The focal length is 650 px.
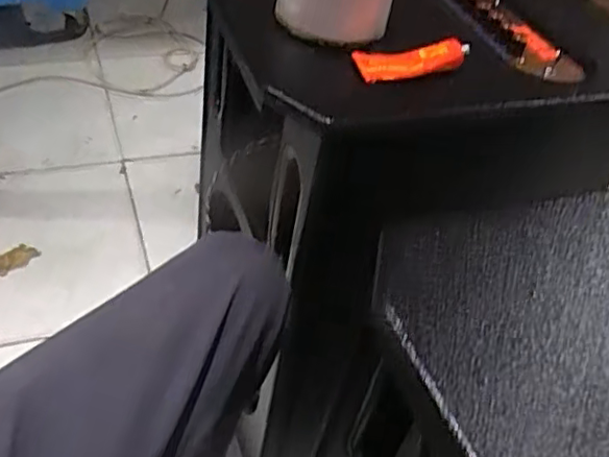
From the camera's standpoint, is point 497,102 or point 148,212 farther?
point 148,212

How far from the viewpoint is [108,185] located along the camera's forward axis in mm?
1183

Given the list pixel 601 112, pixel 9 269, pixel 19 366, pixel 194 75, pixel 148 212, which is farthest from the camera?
pixel 194 75

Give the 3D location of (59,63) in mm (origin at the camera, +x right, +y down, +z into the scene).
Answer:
(-539, -364, 1380)

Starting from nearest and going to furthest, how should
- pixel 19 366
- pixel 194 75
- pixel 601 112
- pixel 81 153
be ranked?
pixel 19 366
pixel 601 112
pixel 81 153
pixel 194 75

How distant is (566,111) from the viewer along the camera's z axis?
1.614 ft

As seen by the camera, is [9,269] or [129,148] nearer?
[9,269]

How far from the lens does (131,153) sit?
1.25 m

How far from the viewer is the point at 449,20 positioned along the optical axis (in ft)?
1.98

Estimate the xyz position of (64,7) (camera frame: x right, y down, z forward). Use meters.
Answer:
(-0.571, -0.524, 1.484)

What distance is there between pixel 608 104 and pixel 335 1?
220 mm

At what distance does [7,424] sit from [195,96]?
1019 mm

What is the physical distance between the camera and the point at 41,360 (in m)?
0.42

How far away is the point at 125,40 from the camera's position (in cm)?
173.7

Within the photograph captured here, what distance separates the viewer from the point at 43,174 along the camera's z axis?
117.4 cm

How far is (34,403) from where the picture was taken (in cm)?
39.9

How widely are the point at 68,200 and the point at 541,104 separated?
894mm

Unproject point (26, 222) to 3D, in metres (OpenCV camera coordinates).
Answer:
(-0.474, -0.010, 1.075)

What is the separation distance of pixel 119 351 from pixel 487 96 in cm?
30.9

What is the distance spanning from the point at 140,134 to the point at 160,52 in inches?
16.32

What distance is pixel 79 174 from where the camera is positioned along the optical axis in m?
1.19

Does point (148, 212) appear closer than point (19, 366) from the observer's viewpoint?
No

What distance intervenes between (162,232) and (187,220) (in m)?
0.05
